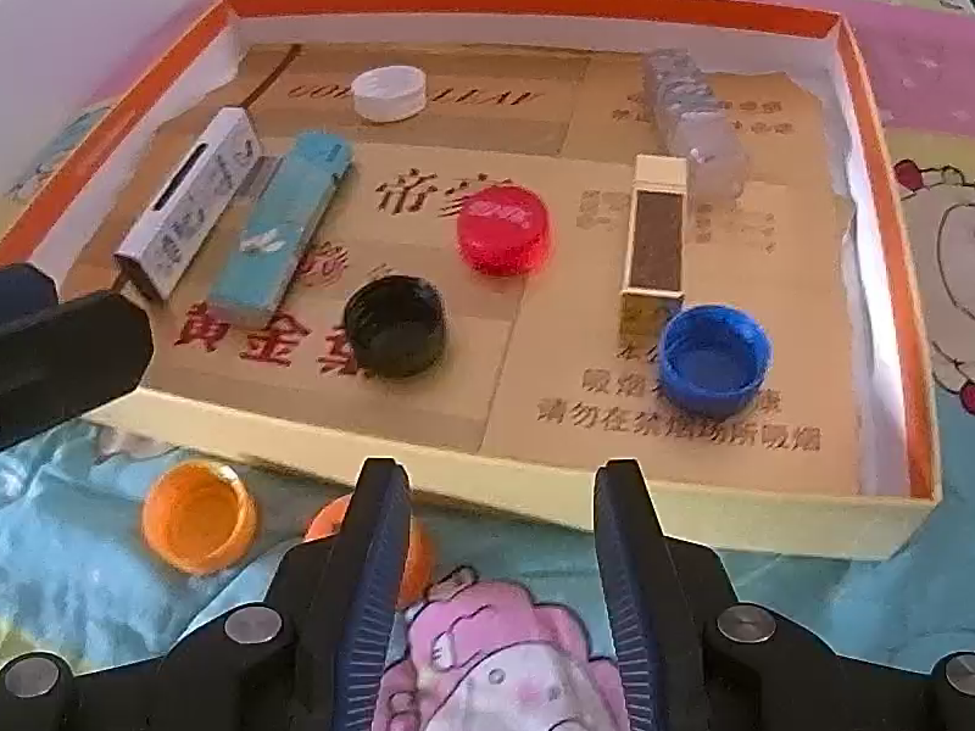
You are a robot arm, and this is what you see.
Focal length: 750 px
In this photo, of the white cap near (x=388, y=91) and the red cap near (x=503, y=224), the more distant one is the white cap.
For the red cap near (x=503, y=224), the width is 1.1 inches.
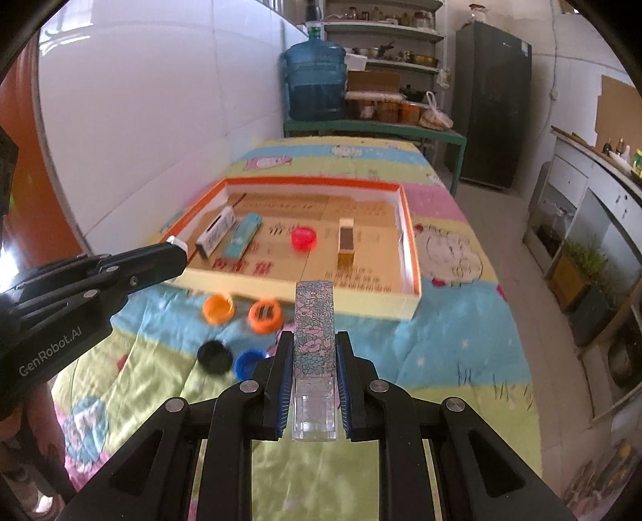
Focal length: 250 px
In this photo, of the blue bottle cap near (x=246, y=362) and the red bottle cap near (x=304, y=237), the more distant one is the red bottle cap.
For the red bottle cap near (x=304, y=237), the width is 1.1 inches.
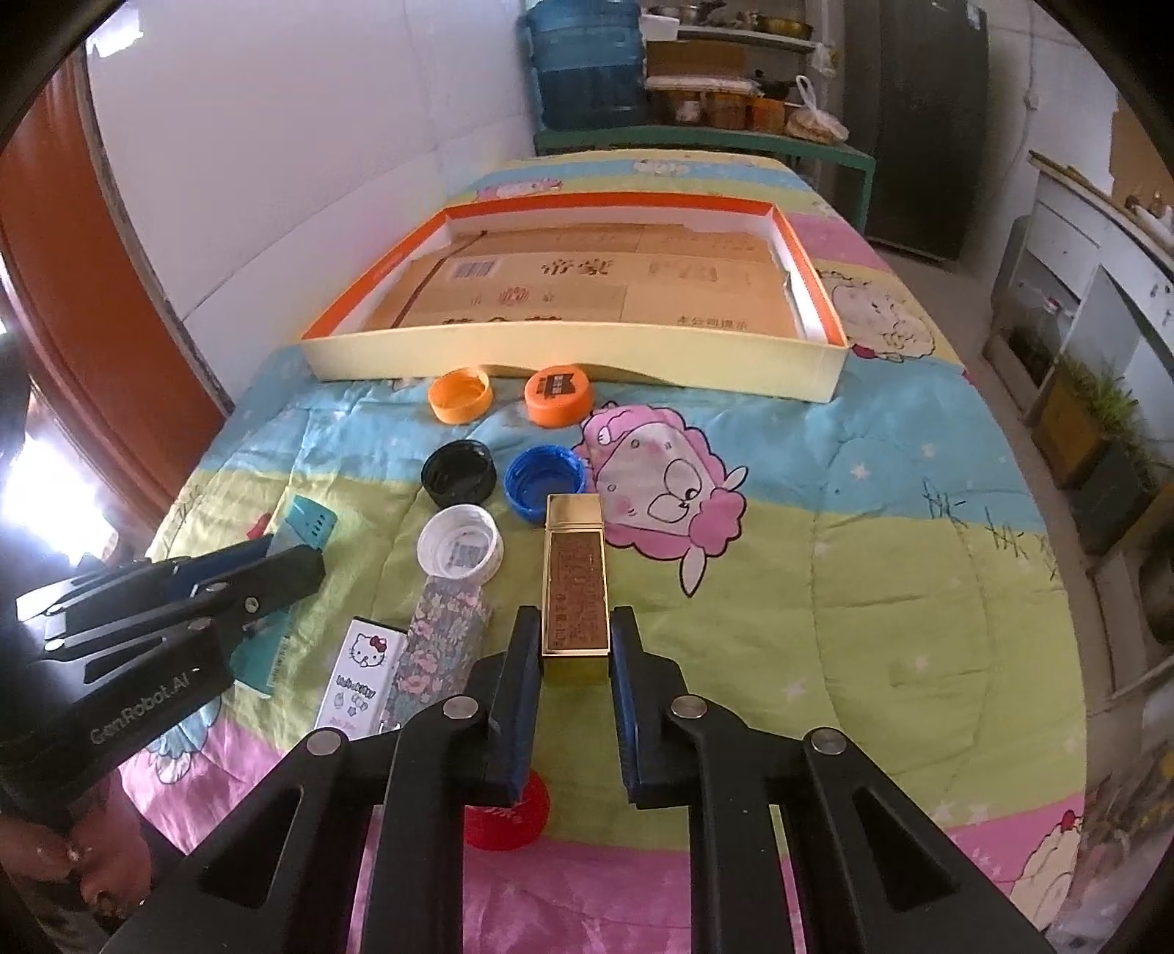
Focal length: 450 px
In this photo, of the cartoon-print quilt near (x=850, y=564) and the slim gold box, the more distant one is the cartoon-print quilt.
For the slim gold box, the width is 0.7 inches.
